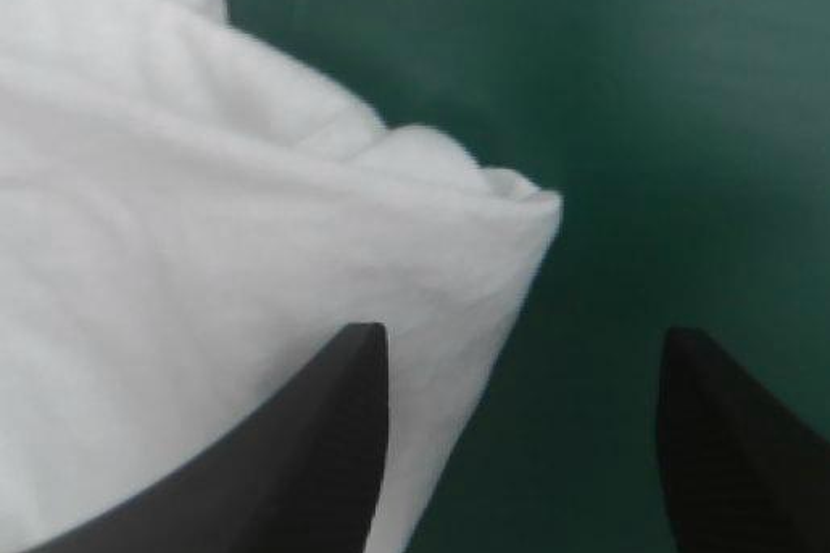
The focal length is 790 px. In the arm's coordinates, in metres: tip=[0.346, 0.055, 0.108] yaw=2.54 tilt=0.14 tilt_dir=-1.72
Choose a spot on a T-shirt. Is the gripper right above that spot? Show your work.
T-shirt: at (244, 261)
Spot straight below the gripper: (531, 302)
Gap right in the image ~ -0.051 m
Gap up in the image ~ 0.011 m
Image right, in the arm's axes = (cos(yaw), sin(yaw)) = (cos(2.54), sin(2.54)) = (-0.824, 0.566)
Image up, in the arm's axes = (-sin(yaw), cos(yaw)) = (-0.566, -0.824)
Move = gap right * image right + gap up * image up = -0.051 * (-0.824, 0.566) + 0.011 * (-0.566, -0.824) = (0.036, -0.038) m
New position = tip + move = (0.346, 0.055) + (0.036, -0.038) = (0.382, 0.017) m
Distance to move = sqrt(0.036**2 + (-0.038)**2) = 0.052 m
Lined up (within 0.02 m)? 0.052 >= 0.02, so no
